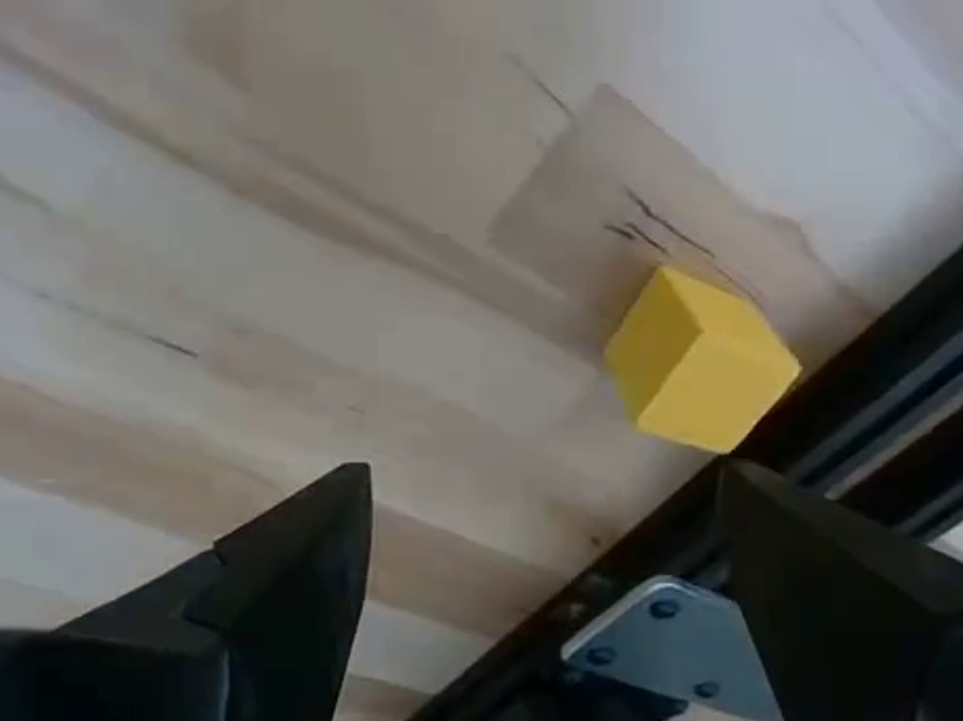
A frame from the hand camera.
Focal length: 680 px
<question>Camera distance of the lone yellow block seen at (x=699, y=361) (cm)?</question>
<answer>About 15.1cm</answer>
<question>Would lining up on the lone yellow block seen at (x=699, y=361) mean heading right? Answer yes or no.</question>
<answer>Yes</answer>
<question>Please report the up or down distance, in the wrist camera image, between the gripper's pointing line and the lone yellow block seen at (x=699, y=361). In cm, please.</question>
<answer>0.6cm up</answer>
